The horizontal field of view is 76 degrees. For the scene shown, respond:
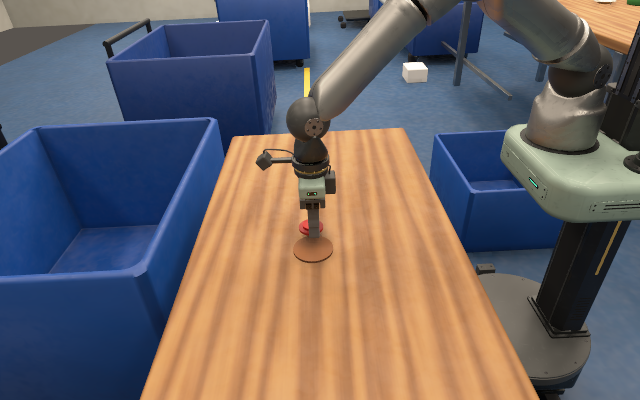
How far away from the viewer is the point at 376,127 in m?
3.188

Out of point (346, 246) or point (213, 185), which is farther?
point (213, 185)

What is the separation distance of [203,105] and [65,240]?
1.053m

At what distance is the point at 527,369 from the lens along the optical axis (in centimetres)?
115.2

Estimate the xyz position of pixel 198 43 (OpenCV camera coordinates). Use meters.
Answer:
(-0.968, -1.247, 3.251)

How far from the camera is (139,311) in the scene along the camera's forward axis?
0.980 m

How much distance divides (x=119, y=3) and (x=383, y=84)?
20.461 feet

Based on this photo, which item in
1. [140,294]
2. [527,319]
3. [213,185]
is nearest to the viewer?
[140,294]

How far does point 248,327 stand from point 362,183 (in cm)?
49.1

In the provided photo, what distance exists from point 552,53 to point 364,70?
1.296ft

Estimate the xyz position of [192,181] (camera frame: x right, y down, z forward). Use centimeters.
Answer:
(-40.8, -5.9, 130.7)

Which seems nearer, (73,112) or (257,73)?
(257,73)

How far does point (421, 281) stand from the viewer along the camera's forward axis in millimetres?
732

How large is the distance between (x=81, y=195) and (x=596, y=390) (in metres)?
2.166

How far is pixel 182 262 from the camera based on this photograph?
46.23 inches

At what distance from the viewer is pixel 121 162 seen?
178.2cm

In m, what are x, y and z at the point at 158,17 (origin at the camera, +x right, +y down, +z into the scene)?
(-3.095, -3.498, 7.824)

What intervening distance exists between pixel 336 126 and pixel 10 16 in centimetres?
803.7

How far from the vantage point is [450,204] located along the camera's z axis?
6.630ft

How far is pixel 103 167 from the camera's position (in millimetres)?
1793

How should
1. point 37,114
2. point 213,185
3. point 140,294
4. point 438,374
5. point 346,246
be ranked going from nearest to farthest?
point 438,374
point 346,246
point 140,294
point 213,185
point 37,114

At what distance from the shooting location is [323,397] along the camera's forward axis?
21.95 inches

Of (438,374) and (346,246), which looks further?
(346,246)
